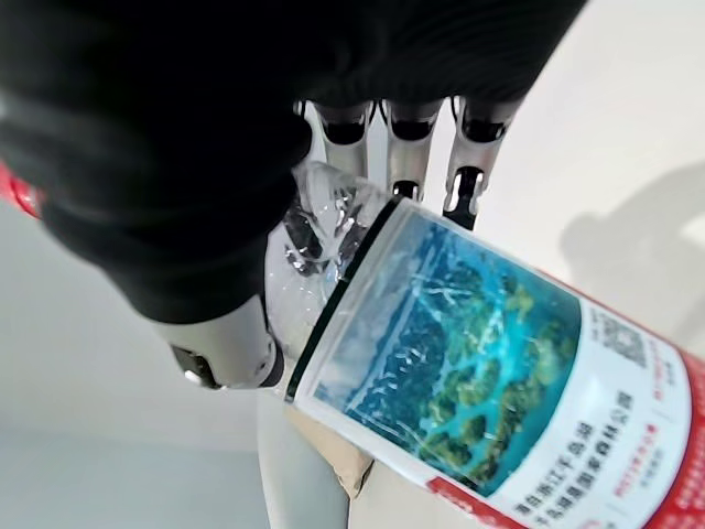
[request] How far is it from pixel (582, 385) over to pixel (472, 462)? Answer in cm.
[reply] 2.9 cm
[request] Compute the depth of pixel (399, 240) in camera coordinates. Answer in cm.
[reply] 8.6 cm
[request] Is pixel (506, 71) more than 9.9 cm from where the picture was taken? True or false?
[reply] False
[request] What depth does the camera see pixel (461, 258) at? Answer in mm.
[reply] 85 mm
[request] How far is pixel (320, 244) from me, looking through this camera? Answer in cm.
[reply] 8.8 cm
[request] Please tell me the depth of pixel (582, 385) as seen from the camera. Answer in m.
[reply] 0.073 m
